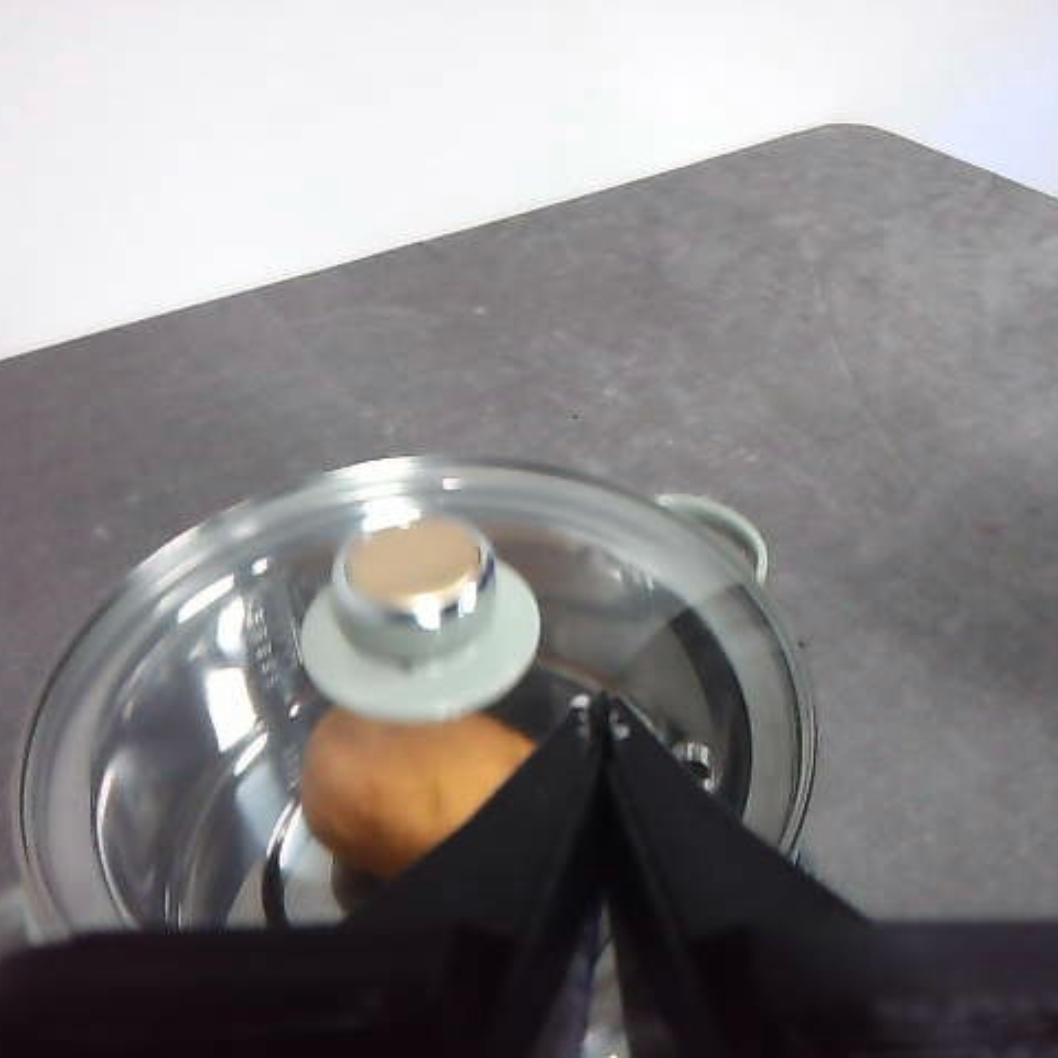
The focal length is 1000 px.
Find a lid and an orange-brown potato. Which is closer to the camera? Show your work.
Lid: pixel (474, 596), depth ~ 27.4 cm
Orange-brown potato: pixel (386, 787), depth ~ 33.9 cm
Depths: 27.4 < 33.9
Closer to the camera: lid
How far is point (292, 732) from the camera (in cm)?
38.5
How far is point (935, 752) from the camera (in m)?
0.46
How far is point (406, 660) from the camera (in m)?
0.28
